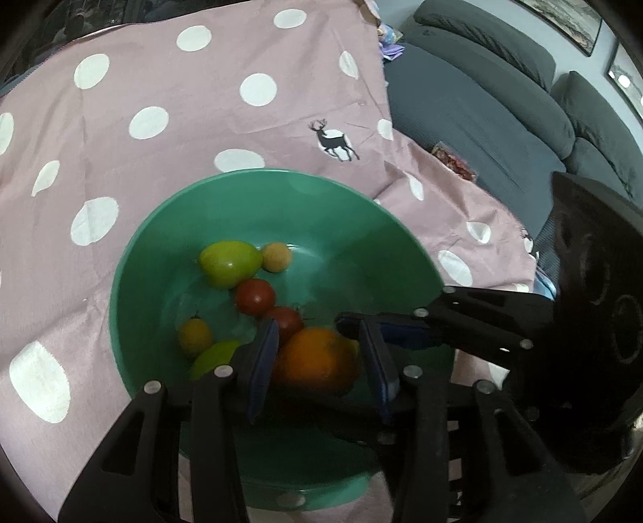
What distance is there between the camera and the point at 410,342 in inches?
4.81

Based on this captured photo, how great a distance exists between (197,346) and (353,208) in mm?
159

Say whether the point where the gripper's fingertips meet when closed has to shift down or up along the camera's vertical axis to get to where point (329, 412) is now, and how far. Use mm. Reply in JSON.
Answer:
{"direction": "down", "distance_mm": 27}

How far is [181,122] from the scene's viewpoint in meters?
0.298

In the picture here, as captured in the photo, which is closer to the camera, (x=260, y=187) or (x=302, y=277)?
(x=260, y=187)

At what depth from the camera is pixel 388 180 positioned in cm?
42.7

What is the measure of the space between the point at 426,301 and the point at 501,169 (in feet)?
1.800

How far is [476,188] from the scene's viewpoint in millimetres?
461

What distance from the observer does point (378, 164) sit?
0.450 m

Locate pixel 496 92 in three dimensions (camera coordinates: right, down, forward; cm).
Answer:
(54.5, -53.1, 48.2)

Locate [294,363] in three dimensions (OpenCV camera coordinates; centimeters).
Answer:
(-1.4, 5.0, 11.5)

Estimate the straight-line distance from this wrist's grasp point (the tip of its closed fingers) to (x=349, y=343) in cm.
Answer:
2.1

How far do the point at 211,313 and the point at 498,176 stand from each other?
65.2 cm

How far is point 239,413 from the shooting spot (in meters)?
0.064

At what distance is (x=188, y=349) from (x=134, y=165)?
0.862ft

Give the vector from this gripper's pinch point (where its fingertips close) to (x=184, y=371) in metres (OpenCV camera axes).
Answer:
(-0.090, 0.036, 0.000)

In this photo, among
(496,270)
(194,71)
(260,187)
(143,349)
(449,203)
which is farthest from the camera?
(449,203)

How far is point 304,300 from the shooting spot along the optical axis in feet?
0.696

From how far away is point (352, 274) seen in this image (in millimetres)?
229

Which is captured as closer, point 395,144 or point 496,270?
point 496,270

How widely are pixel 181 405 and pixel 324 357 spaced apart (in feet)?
0.245

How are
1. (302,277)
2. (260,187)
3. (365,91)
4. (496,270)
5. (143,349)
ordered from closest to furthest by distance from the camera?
(143,349) < (260,187) < (302,277) < (496,270) < (365,91)

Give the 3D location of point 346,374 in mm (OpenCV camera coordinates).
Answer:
(13, 59, 122)

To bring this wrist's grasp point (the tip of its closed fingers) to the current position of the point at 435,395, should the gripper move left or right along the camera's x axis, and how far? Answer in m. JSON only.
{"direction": "right", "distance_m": 0.035}

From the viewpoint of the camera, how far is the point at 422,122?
49.6cm

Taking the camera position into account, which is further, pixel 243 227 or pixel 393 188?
pixel 393 188

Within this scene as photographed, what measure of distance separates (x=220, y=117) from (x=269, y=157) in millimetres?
131
